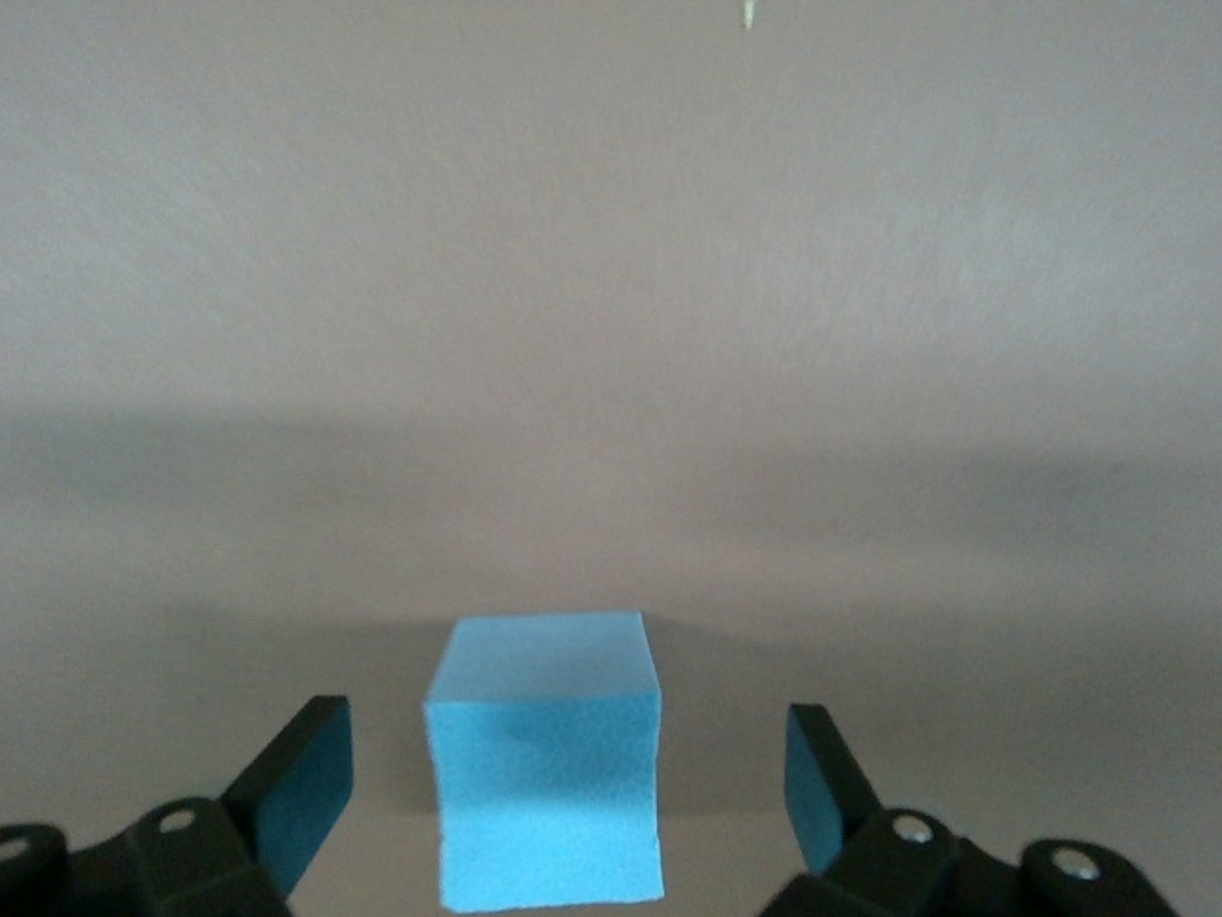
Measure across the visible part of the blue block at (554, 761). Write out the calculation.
Real span ≈ 5.5 cm
Edges: (434, 767), (658, 757)
Apparent span = sqrt((658 - 434)^2 + (767 - 757)^2) = 224 px
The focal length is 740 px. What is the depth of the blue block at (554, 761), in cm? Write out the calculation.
Depth = focal length * real span / apparent span = 740 * 5.5 / 224 = 18.2 cm
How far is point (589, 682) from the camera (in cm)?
18.6
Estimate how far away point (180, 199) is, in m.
0.210
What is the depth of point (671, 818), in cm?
24.4
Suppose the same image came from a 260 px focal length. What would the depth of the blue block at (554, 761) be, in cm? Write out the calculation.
Depth = focal length * real span / apparent span = 260 * 5.5 / 224 = 6.4 cm
